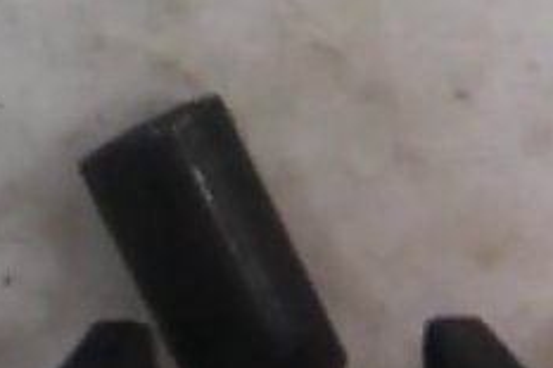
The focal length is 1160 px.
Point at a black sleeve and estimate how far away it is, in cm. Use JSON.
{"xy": [214, 257], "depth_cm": 12.3}
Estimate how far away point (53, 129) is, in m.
0.14
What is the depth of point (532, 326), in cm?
14.3
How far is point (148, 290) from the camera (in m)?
0.13
